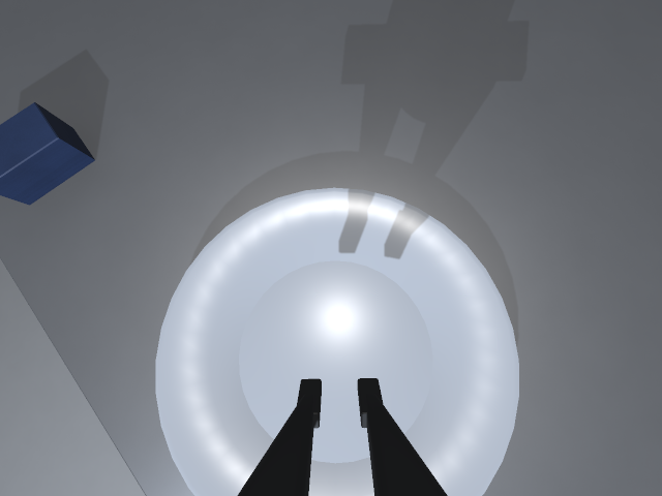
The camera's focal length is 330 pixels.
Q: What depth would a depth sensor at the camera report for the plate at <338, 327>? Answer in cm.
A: 22.7 centimetres
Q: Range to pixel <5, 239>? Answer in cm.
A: 24.9 centimetres
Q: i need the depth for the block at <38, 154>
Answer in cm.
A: 22.4 centimetres
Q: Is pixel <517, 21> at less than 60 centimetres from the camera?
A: yes
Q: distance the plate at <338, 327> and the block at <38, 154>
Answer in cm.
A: 23.3 centimetres
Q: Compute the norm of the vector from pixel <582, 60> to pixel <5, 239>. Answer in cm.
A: 46.2 centimetres
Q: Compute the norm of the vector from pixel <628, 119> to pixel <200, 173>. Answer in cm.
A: 32.7 centimetres
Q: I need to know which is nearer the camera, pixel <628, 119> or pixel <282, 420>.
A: pixel <282, 420>
